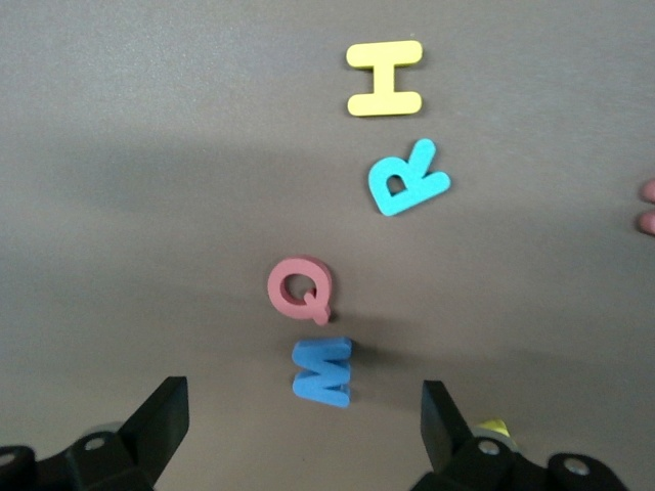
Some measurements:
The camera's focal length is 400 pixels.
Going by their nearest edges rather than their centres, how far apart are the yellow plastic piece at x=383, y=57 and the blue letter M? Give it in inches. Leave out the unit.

4.3

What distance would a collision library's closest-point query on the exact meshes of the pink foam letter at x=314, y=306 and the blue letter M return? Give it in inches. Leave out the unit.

0.4

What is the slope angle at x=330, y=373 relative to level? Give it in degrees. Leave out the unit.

2

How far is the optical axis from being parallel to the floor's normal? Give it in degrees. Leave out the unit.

16

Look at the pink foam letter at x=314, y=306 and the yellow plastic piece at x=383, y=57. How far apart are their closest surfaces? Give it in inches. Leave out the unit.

2.7

